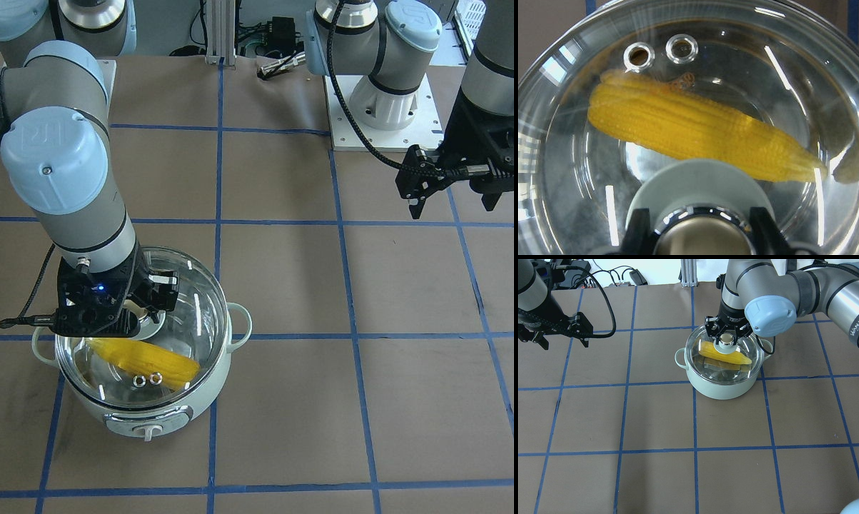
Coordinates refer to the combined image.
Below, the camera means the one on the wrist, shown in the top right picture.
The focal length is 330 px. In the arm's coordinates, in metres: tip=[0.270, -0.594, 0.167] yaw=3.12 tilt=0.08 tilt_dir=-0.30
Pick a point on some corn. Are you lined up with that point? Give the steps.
Corn: at (687, 129)
Where the gripper would land: (699, 225)
Gap right in the picture ≈ -0.009 m
Gap up in the picture ≈ 0.037 m
Picture right, in the arm's axes = (cos(yaw), sin(yaw)) = (cos(3.12), sin(3.12)) = (-1.000, 0.022)
Picture up, in the arm's axes = (-sin(yaw), cos(yaw)) = (-0.022, -1.000)
Move = gap right × picture right + gap up × picture up = -0.009 × (-1.000, 0.022) + 0.037 × (-0.022, -1.000) = (0.008, -0.037) m
New position = tip + move = (0.270, -0.594) + (0.008, -0.037) = (0.278, -0.631) m
Distance to move = √(0.008² + (-0.037)²) = 0.038 m
Lined up (within 0.02 m)? 0.038 ≥ 0.02, so no
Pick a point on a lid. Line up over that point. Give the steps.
Lid: at (551, 146)
Where the gripper would land: (699, 225)
Gap right in the picture ≈ -0.101 m
Gap up in the picture ≈ 0.027 m
Picture right, in the arm's axes = (cos(yaw), sin(yaw)) = (cos(3.12), sin(3.12)) = (-1.000, 0.022)
Picture up, in the arm's axes = (-sin(yaw), cos(yaw)) = (-0.022, -1.000)
Move = gap right × picture right + gap up × picture up = -0.101 × (-1.000, 0.022) + 0.027 × (-0.022, -1.000) = (0.100, -0.029) m
New position = tip + move = (0.270, -0.594) + (0.100, -0.029) = (0.370, -0.623) m
Distance to move = √(0.100² + (-0.029)²) = 0.104 m
Lined up already (within 0.02 m)? 0.104 ≥ 0.02, so no
